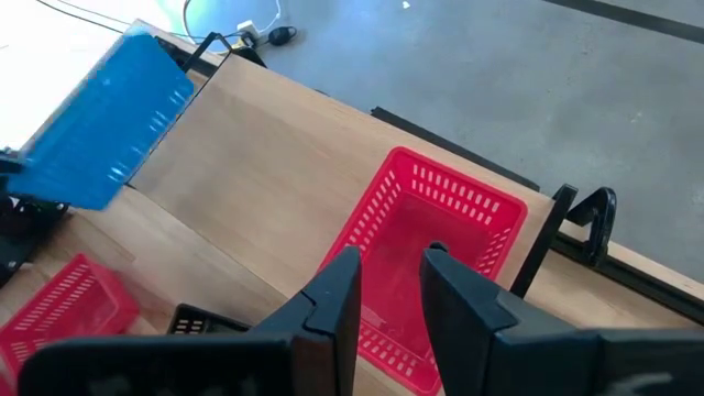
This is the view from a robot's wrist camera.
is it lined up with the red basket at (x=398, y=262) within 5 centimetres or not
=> no
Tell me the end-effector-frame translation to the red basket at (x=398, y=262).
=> 2.6 centimetres to the right, 10.7 centimetres down, 18.0 centimetres forward
